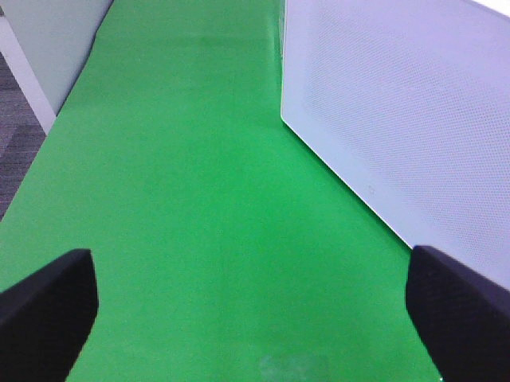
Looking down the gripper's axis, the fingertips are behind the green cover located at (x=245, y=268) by 9.6 inches.
